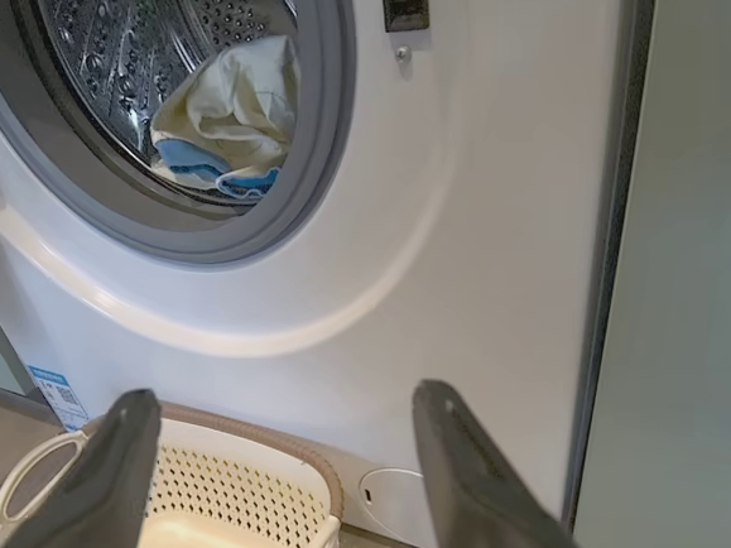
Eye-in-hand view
[request] Where along the depth axis is the spot at pixel column 691, row 403, counting from the camera (centimeters)?
[reply] 34.9 centimetres
[request] The spot at pixel column 250, row 240 from the spot at pixel column 691, row 403, distance (centimeters)?
[reply] 28.8 centimetres
[request] Where along the depth axis is the spot at pixel column 559, row 59, counting from the camera (centimeters)?
[reply] 27.8 centimetres
[request] Estimate how far from the lens the spot at pixel column 250, row 240 is. Report lengths in centimeters.
[reply] 43.7 centimetres
